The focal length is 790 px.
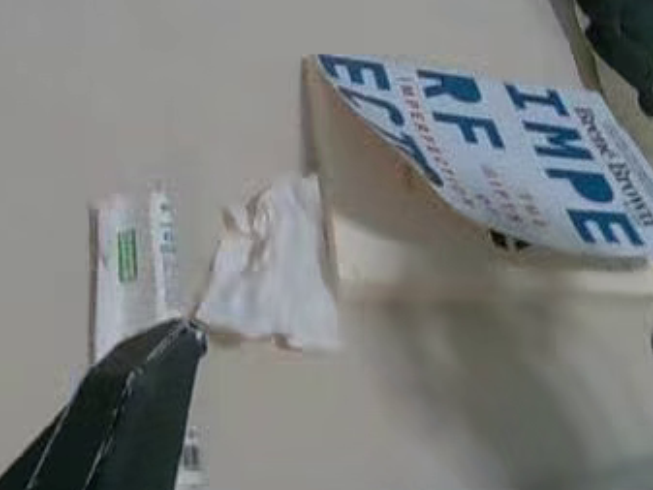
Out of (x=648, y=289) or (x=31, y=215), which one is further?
(x=648, y=289)

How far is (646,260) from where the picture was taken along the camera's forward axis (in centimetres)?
44.0

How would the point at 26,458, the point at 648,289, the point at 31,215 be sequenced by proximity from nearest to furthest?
the point at 26,458 < the point at 31,215 < the point at 648,289

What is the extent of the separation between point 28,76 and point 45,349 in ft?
0.41

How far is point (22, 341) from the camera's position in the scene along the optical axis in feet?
1.02

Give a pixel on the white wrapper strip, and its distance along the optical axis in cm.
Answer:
(136, 279), 33.5 cm

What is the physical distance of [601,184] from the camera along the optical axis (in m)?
0.42

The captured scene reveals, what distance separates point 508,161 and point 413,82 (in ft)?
0.22

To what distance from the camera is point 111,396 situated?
88 mm

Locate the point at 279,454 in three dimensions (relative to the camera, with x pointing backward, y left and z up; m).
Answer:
(-0.330, 0.019, -0.086)

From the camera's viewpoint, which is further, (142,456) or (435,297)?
(435,297)

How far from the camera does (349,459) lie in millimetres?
340

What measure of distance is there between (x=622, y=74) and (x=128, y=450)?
1.509ft

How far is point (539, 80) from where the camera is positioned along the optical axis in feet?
1.56

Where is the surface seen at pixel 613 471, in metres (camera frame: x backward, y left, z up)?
(-0.389, -0.142, -0.112)

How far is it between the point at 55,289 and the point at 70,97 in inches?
3.64

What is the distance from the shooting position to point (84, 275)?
0.33 metres

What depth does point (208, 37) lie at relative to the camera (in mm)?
401
